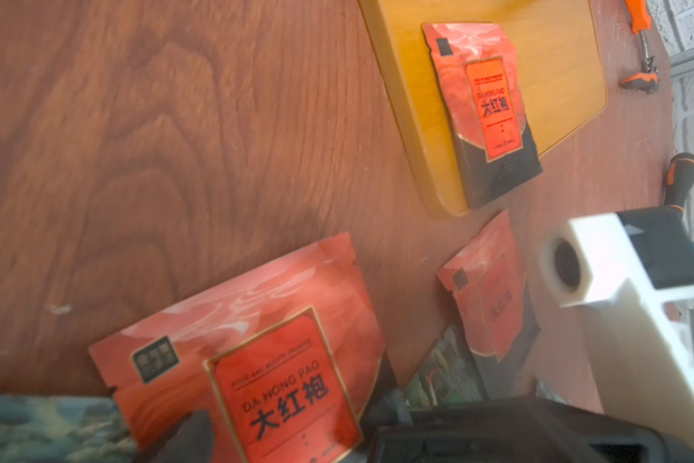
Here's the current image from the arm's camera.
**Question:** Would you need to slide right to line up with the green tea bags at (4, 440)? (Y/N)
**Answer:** N

